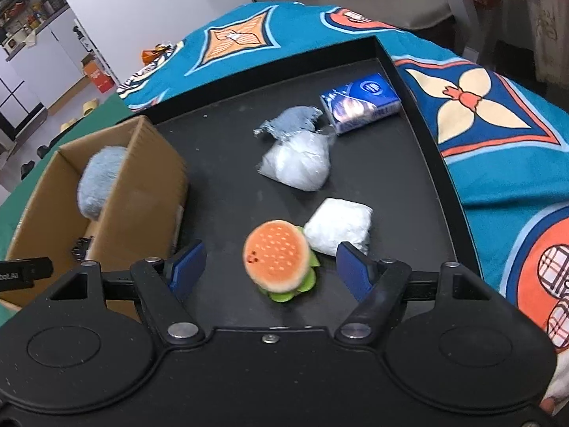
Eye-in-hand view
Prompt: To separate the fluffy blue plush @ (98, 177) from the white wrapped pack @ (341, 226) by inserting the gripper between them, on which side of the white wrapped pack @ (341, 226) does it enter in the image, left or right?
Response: Left.

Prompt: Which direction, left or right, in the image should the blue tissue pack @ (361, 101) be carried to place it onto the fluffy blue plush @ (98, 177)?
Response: Left.

